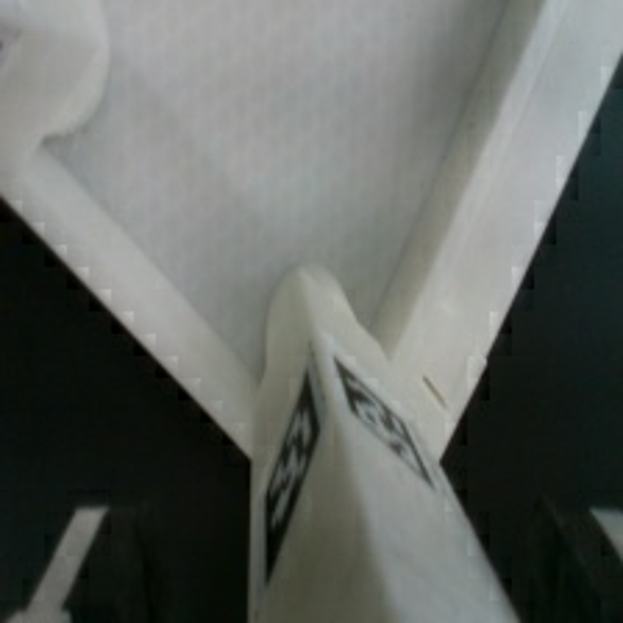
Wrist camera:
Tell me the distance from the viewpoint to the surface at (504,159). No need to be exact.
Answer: The surface at (504,159) sits about 0.15 metres away.
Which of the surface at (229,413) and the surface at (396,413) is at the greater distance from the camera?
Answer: It would be the surface at (229,413).
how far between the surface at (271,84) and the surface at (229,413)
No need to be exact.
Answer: Estimated: 0.07 metres.
